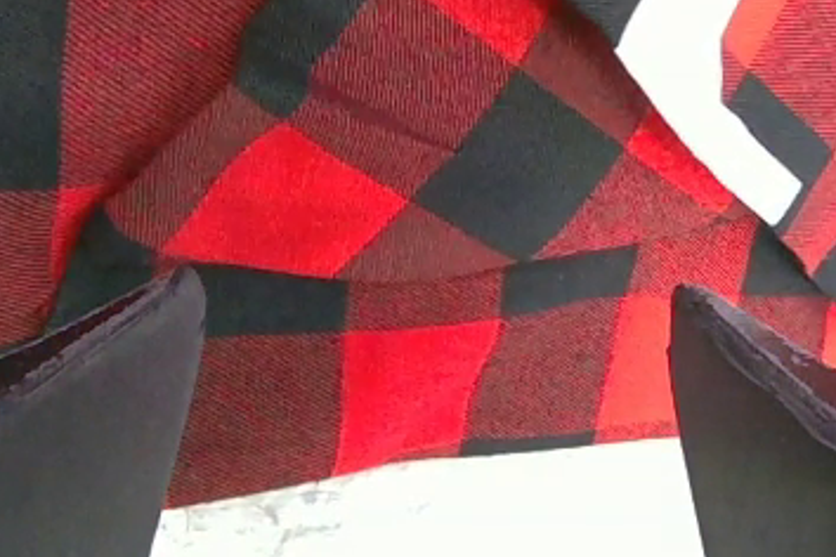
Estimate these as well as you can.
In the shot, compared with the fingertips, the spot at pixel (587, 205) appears higher.
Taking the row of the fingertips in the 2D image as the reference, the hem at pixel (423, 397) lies below it.
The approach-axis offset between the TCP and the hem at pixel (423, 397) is 2 centimeters.
